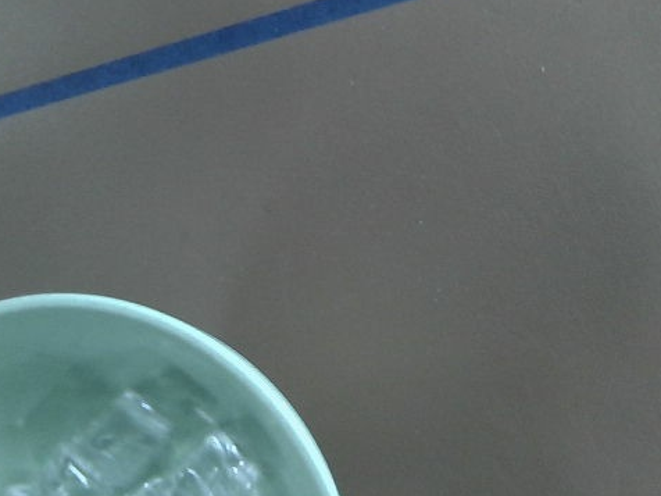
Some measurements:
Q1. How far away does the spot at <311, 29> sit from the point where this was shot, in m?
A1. About 0.235 metres

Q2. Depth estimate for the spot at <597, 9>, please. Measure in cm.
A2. About 21.2 centimetres

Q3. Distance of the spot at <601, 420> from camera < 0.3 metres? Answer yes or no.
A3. Yes

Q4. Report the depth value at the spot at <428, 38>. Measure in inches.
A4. About 8.8 inches

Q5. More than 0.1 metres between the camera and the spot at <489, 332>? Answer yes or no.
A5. Yes

